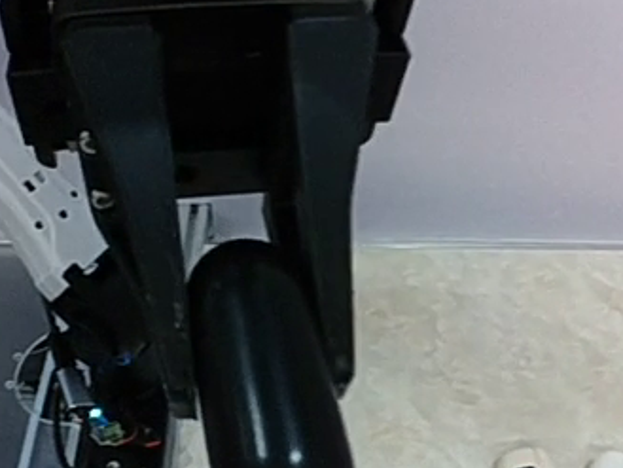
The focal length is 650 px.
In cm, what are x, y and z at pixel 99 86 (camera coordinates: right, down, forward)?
(-4.2, -2.9, 12.0)

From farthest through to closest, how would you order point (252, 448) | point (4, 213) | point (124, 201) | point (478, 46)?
1. point (478, 46)
2. point (4, 213)
3. point (124, 201)
4. point (252, 448)

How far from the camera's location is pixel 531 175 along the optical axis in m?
0.649

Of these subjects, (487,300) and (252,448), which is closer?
(252,448)

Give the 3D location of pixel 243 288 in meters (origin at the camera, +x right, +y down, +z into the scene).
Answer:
(-0.012, 0.009, 0.111)

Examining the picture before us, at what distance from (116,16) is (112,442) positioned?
38.0cm

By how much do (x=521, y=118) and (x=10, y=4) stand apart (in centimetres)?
54.7

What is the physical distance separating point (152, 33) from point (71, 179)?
1.047ft

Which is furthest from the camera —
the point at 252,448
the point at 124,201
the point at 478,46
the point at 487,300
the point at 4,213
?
the point at 487,300

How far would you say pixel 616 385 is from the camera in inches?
20.76

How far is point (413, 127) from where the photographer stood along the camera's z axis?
2.002 feet

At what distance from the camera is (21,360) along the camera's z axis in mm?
523

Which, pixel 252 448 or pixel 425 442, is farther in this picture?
pixel 425 442

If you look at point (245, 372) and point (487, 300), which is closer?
point (245, 372)

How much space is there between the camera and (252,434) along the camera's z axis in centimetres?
9.5

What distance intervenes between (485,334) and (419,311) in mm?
65

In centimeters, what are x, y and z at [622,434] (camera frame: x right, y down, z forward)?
(26.6, 16.9, 49.0)

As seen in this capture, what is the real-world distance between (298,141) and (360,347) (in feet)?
1.467

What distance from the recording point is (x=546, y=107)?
1.943 feet

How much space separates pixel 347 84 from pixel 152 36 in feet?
0.135

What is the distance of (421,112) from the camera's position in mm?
598

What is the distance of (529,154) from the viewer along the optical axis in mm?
631

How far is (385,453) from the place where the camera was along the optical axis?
48.1 cm
